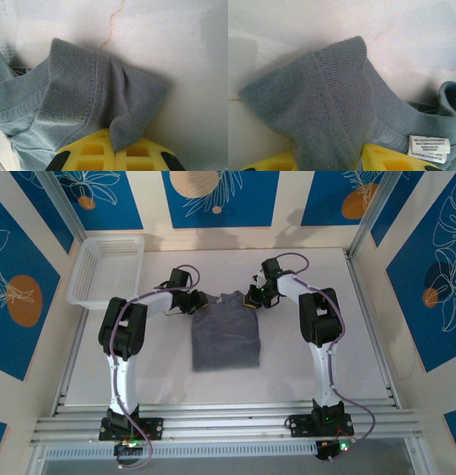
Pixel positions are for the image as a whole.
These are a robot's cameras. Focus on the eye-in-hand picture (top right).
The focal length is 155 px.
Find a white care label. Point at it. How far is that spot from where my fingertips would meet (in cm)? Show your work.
Where the fingertips would meet: pixel (339, 151), depth ≈ 9.4 cm
White care label: pixel (429, 148), depth ≈ 10.6 cm
Ahead = object depth - fingertip depth = 10.6 - 9.4 = 1.2 cm
Right of the fingertips ≈ 6.2 cm
Down from the fingertips ≈ 0.3 cm
Straight-line distance = sqrt(ahead^2 + right^2 + down^2) = sqrt(1.2^2 + 6.2^2 + 0.3^2) = 6.3 cm
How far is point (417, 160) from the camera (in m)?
0.069
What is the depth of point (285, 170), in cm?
7.1
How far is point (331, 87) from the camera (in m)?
0.073
